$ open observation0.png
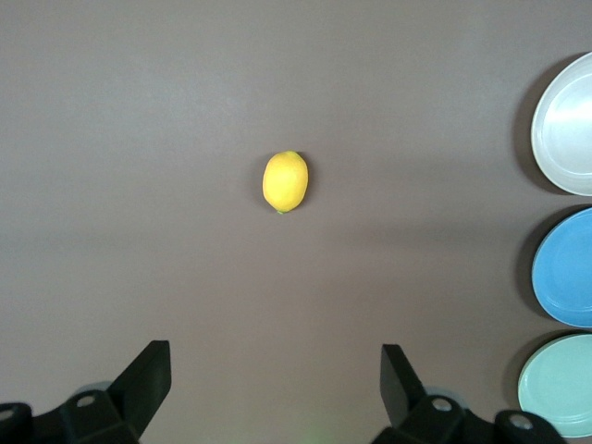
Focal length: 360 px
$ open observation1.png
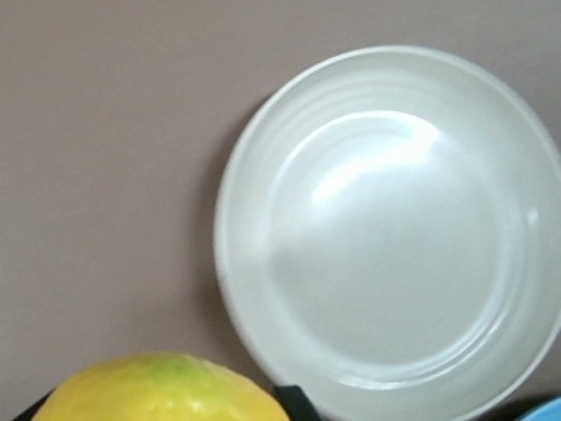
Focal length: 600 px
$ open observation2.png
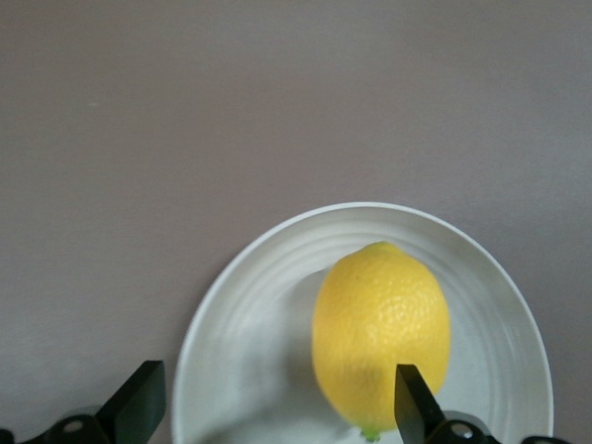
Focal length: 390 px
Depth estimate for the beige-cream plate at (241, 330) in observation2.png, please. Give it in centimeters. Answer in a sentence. From the lens, the beige-cream plate at (241, 330) in observation2.png is about 19.8 centimetres away.
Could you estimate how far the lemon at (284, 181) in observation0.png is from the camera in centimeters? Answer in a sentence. The lemon at (284, 181) in observation0.png sits 48.6 centimetres from the camera.
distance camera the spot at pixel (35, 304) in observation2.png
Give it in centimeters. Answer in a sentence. The camera is separated from the spot at pixel (35, 304) in observation2.png by 19.6 centimetres.
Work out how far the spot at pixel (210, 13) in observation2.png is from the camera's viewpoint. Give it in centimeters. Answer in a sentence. From where the picture was taken, the spot at pixel (210, 13) in observation2.png is about 25.1 centimetres away.
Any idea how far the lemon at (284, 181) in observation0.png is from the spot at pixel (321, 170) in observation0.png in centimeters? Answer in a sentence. The actual distance between the lemon at (284, 181) in observation0.png and the spot at pixel (321, 170) in observation0.png is close to 7.7 centimetres.
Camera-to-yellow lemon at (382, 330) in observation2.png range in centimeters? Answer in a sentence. Seen from the camera, the yellow lemon at (382, 330) in observation2.png lies at a depth of 15.7 centimetres.
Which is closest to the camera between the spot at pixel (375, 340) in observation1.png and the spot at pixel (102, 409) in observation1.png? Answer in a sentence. Of the spot at pixel (375, 340) in observation1.png and the spot at pixel (102, 409) in observation1.png, the camera is closer to the spot at pixel (102, 409) in observation1.png.
